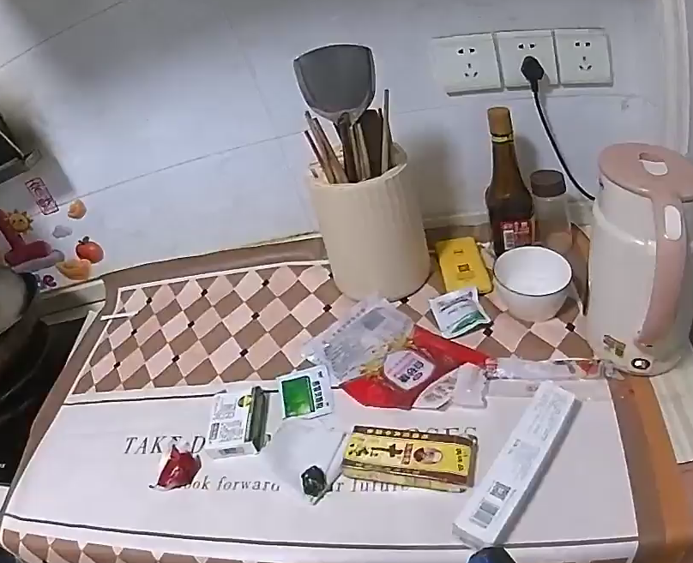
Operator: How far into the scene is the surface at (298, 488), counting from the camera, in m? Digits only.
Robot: 0.583
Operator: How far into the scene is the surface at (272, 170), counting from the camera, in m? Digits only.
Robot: 0.888
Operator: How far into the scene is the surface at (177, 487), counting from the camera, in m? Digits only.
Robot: 0.614
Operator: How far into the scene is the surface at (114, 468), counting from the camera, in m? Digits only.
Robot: 0.658
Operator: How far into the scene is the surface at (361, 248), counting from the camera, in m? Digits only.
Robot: 0.775
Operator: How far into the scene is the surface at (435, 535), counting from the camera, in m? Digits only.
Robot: 0.503
